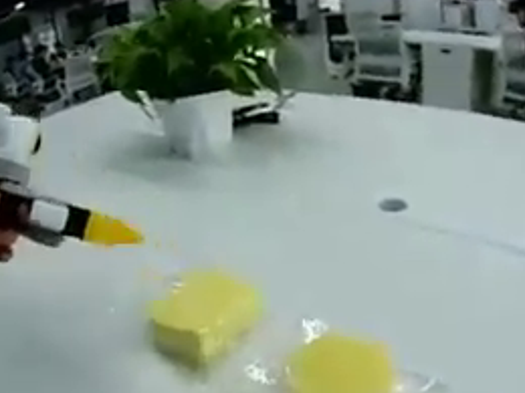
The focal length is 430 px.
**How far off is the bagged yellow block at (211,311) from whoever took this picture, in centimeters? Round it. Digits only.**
37

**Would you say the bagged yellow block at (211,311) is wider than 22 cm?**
No.

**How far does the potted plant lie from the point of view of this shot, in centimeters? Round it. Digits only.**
67

